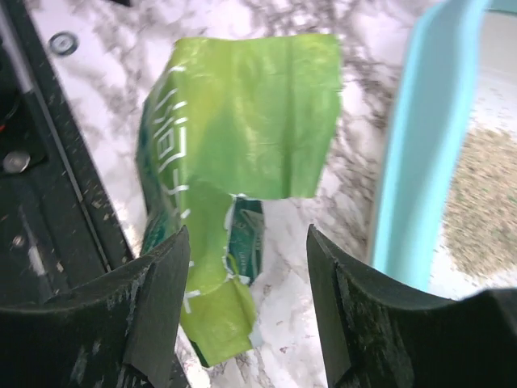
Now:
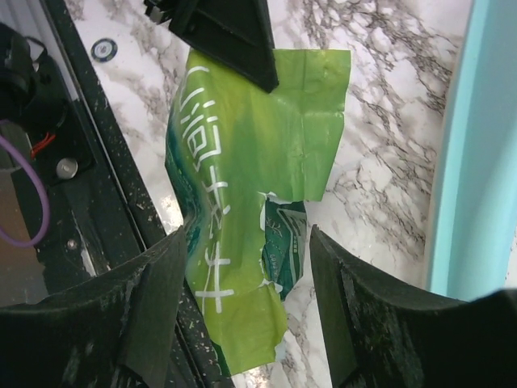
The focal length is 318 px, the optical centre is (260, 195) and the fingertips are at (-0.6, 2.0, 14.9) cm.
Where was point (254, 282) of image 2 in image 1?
[220, 280]
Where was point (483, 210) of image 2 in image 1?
[415, 215]
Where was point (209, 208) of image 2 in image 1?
[171, 210]
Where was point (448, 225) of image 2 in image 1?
[387, 229]
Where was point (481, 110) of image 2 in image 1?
[415, 129]
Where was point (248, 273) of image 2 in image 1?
[214, 272]
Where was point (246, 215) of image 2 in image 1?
[210, 216]
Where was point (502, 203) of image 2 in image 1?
[430, 209]
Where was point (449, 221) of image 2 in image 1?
[388, 225]
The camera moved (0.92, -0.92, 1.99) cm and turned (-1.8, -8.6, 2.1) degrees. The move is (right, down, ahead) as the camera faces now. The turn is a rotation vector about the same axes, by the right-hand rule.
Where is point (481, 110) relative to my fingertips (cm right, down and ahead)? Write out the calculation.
In image 1: (415, 129)
Lens distortion: small
Corrected for the turn = (415, 129) rotated by (1.8, 8.6, -2.1) degrees = (478, 105)
Disparity in y = 105 − 110 = -5 px, too small to triangulate
Estimated depth ≈ 27.3 cm
Right of the camera ≈ 19.2 cm
Down from the camera ≈ -7.4 cm
Offset = (right, down, depth) − fingertips = (19.2, -7.4, 27.3) − (-0.6, 2.0, 14.9) = (19.8, -9.4, 12.4) cm
Between the fingers? no
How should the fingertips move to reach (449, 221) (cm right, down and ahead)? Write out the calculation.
In image 1: (388, 225)
Lens distortion: small, but the parallax is too slight for a reliable depth
Estimated depth ≈ 26.7 cm
Right of the camera = (x − centre x) × depth / focal length = (449 − 260) × 26.7 / 318 = 15.9 cm
Down from the camera = (y − centre y) × depth / focal length = (221 − 195) × 26.7 / 318 = 2.2 cm
Offset = (right, down, depth) − fingertips = (15.9, 2.2, 26.7) − (-0.6, 2.0, 14.9) = (16.5, 0.2, 11.8) cm
Between the fingers? no
